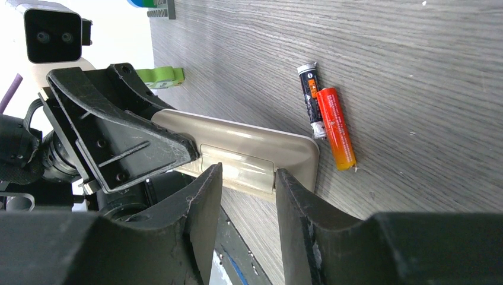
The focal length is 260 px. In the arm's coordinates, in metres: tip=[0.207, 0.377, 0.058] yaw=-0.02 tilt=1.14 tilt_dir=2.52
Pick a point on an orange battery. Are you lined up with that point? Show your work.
Orange battery: pixel (330, 109)
Going straight down, the gripper lands at: (265, 168)
Error right in the picture: about 0.025 m
Error up in the picture: about 0.039 m
Picture right, in the arm's axes = (cos(yaw), sin(yaw)) = (cos(-0.02), sin(-0.02)) = (1.000, -0.020)
Picture up, in the arm's axes = (-sin(yaw), cos(yaw)) = (0.020, 1.000)
Move = error right * picture right + error up * picture up = 0.025 * (1.000, -0.020) + 0.039 * (0.020, 1.000) = (0.026, 0.038) m
Goal = tip + move = (0.207, 0.377) + (0.026, 0.038) = (0.233, 0.415) m
Distance to move = sqrt(0.026^2 + 0.038^2) = 0.046 m
Lined up (within 0.02 m)? 0.046 >= 0.02, so no
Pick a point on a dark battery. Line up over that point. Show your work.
Dark battery: pixel (308, 75)
Going straight down, the gripper lands at: (265, 168)
Error right in the picture: about 0.006 m
Error up in the picture: about 0.054 m
Picture right, in the arm's axes = (cos(yaw), sin(yaw)) = (cos(-0.02), sin(-0.02)) = (1.000, -0.020)
Picture up, in the arm's axes = (-sin(yaw), cos(yaw)) = (0.020, 1.000)
Move = error right * picture right + error up * picture up = 0.006 * (1.000, -0.020) + 0.054 * (0.020, 1.000) = (0.007, 0.054) m
Goal = tip + move = (0.207, 0.377) + (0.007, 0.054) = (0.214, 0.431) m
Distance to move = sqrt(0.007^2 + 0.054^2) = 0.054 m
Lined up before moving (within 0.02 m)? 0.054 >= 0.02, so no
